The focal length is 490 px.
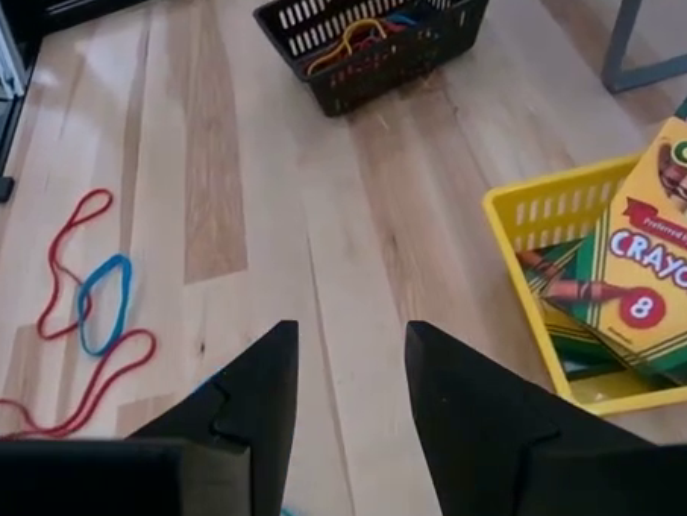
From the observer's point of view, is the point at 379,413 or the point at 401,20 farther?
the point at 401,20

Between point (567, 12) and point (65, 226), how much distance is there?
1.418 feet

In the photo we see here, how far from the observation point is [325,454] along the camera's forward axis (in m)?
0.254

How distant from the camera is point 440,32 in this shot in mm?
357

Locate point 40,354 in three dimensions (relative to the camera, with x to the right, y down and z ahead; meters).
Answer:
(-0.207, 0.066, 0.320)

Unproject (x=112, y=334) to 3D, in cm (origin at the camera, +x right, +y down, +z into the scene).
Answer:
(-15.3, 5.1, 31.5)

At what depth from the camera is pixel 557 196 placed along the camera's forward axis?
10.04 inches

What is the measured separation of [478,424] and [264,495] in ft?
0.104

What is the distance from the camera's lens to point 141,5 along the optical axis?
1.803 ft

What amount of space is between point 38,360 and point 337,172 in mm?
244

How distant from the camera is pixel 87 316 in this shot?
329 millimetres

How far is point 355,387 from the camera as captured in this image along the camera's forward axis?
270mm

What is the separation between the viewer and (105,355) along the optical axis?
0.308 m

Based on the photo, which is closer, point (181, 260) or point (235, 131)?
point (181, 260)

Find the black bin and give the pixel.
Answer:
[373,35]

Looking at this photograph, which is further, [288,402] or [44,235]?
[44,235]

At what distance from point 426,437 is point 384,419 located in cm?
17.4

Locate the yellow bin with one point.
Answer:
(516, 286)

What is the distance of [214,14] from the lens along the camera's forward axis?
1.658 feet
